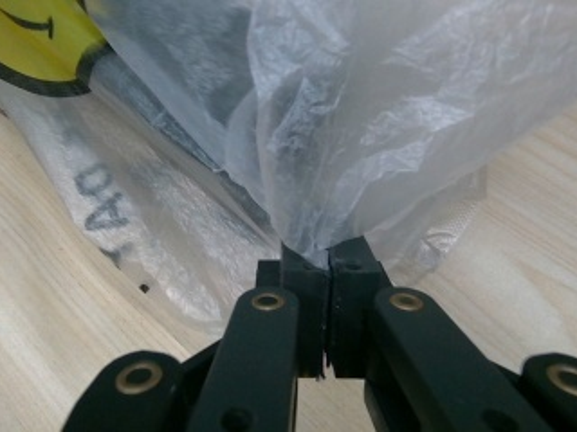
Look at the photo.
**depth of the spot at x=372, y=153
Use m. Return JSON.**
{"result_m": 0.10}

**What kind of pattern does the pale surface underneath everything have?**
It has a light wood-grain pattern.

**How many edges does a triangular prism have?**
Nine edges.

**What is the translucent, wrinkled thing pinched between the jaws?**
It is a thin plastic bag or piece of plastic wrapping.

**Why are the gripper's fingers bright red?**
They aren't red; they are black.

